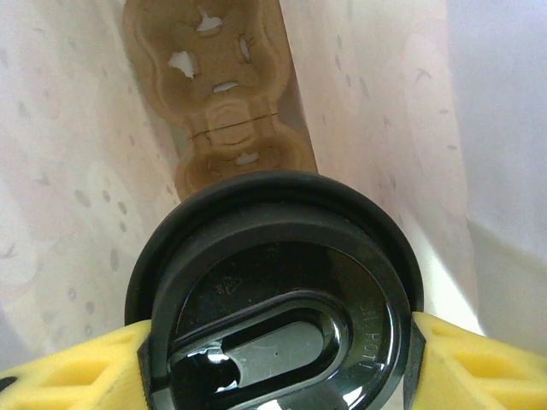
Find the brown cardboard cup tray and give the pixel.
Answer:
[222, 93]

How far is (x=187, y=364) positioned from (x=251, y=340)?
1.8cm

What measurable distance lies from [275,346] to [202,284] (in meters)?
0.026

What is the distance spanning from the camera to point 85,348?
7.5 cm

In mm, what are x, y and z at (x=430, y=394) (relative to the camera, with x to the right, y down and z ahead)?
(32, 40, 69)

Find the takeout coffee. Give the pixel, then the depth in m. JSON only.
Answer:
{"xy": [273, 283], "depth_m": 0.085}

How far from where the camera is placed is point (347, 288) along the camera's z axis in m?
0.087

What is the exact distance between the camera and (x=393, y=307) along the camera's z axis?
88mm

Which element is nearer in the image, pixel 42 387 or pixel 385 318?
pixel 42 387

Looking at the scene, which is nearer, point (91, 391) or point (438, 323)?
point (91, 391)

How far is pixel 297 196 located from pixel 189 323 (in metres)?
0.044

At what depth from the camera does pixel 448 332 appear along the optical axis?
79 millimetres

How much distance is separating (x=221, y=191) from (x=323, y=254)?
32 millimetres

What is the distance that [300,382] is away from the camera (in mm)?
90

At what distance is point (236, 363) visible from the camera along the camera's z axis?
0.291 ft

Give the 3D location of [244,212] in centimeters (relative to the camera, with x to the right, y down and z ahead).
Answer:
(-0.8, 0.2, 8.7)

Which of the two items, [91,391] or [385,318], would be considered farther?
[385,318]

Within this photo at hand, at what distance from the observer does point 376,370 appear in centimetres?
9.3

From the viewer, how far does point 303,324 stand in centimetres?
8.8
